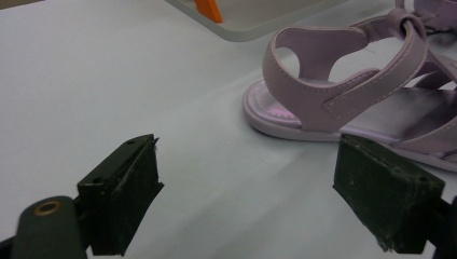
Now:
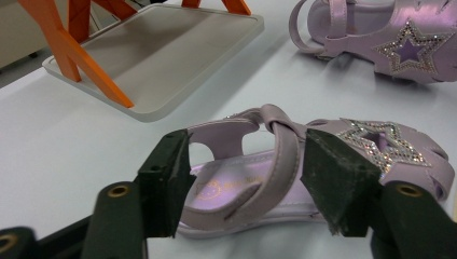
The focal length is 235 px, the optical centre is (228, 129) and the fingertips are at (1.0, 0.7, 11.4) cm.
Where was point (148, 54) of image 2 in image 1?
out of view
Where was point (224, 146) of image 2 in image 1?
[314, 66]
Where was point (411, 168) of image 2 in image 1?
out of view
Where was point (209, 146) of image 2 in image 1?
[300, 59]
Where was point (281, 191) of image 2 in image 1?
[381, 95]
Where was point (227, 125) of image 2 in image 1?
[336, 35]
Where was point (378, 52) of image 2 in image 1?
out of view
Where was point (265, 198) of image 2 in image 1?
[366, 93]
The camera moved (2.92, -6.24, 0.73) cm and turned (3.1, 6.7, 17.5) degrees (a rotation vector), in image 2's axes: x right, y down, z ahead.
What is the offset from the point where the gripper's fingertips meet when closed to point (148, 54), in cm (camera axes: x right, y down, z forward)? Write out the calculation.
In image 1: out of view, so can't triangulate
Estimated depth ≈ 32.3 cm
Right of the camera = (x - centre x) * depth / focal length = (148 - 228) * 32.3 / 235 = -11.0 cm
Down from the camera = (y - centre y) * depth / focal length = (54 - 129) * 32.3 / 235 = -10.3 cm
Offset = (right, down, depth) - fingertips = (-11.0, -10.3, 32.3) - (1.0, 0.7, 11.4) = (-12.0, -11.0, 20.9) cm
Between the fingers? no
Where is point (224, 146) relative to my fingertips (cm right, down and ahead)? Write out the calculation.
In image 1: (314, 66)
Lens distortion: small
Corrected for the turn = (314, 66) rotated by (-3.1, -6.7, -17.5) degrees = (264, 63)
Shift in y = 63 - 146 = -83 px
Pixels from centre = 63 - 129 = -66 px
Depth = (focal length * move down - pixels from centre * move ahead) / shift = (235 * (-6.24) - (-66) * 0.73) / (-83) = (-1466.4 - (-48.18)) / (-83) = -1418.22 / (-83) = 17.1 cm
Right of the camera = (x - centre x) * depth / focal length = (224 - 228) * 17.1 / 235 = -0.3 cm
Down from the camera = (y - centre y) * depth / focal length = (146 - 129) * 17.1 / 235 = 1.2 cm
Offset = (right, down, depth) - fingertips = (-0.3, 1.2, 17.1) - (1.0, 0.7, 11.4) = (-1.3, 0.5, 5.7) cm
Between the fingers? no
